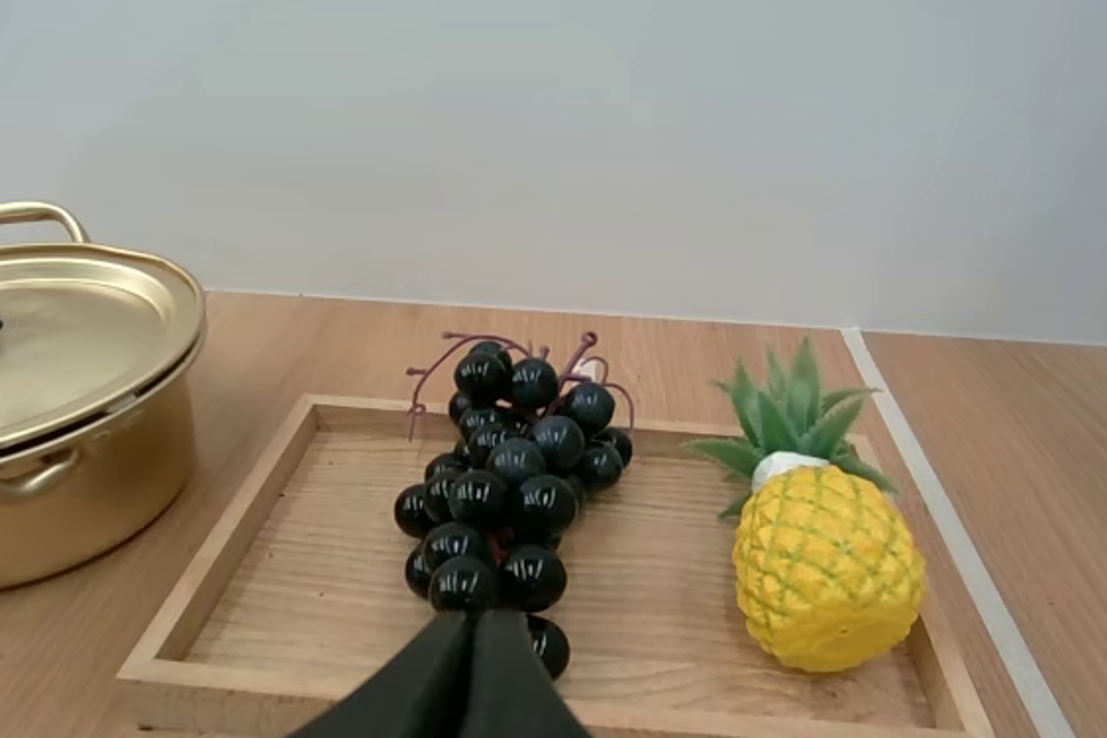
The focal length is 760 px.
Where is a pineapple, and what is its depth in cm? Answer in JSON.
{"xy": [827, 560], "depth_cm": 22.4}
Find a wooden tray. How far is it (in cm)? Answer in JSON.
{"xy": [291, 605], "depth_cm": 27.0}
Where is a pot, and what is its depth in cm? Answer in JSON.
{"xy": [63, 344], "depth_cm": 28.5}
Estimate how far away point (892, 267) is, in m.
0.453
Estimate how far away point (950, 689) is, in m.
0.233
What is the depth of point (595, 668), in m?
0.254
